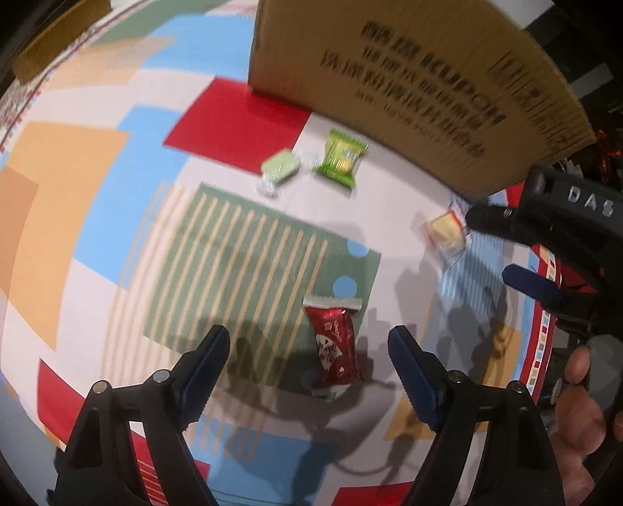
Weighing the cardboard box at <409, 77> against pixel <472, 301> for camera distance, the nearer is the cardboard box at <409, 77>.
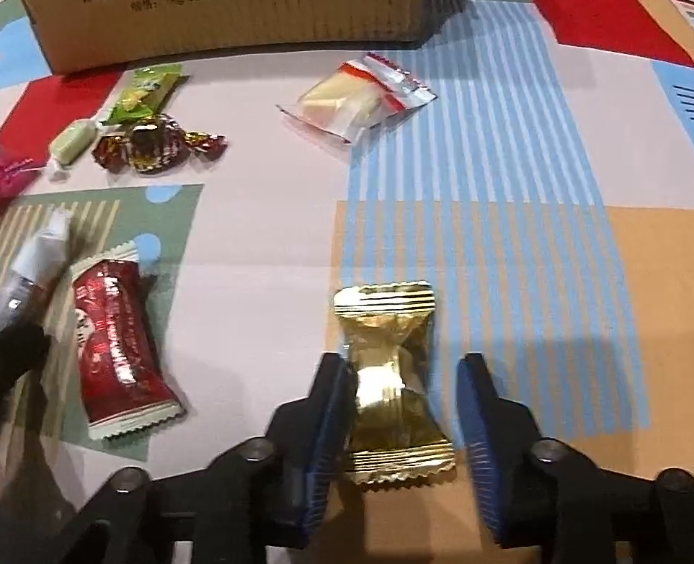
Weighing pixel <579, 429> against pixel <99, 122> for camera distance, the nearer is pixel <579, 429>.
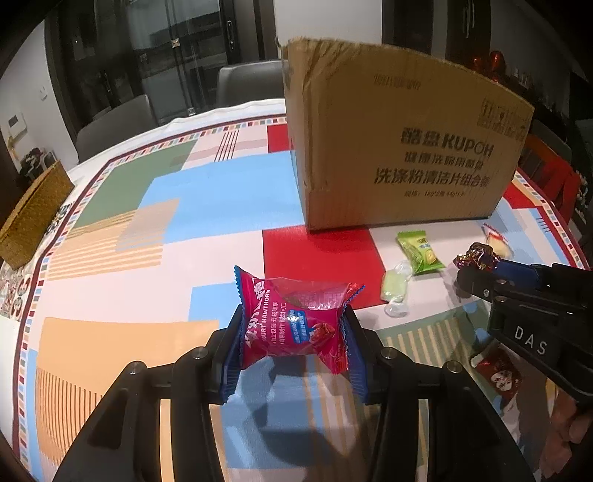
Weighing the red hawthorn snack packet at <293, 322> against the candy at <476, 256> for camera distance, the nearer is the red hawthorn snack packet.
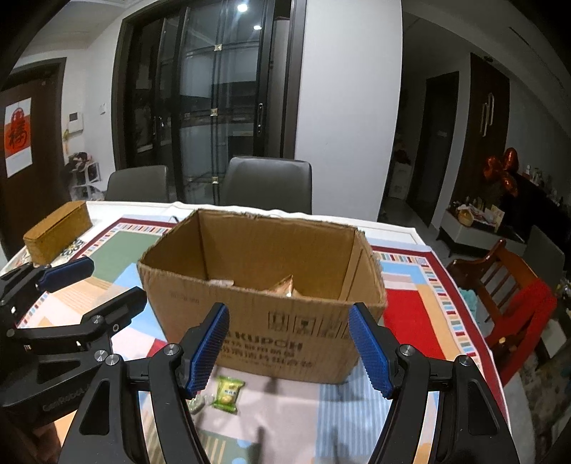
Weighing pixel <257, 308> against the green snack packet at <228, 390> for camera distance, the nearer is pixel <257, 308>.
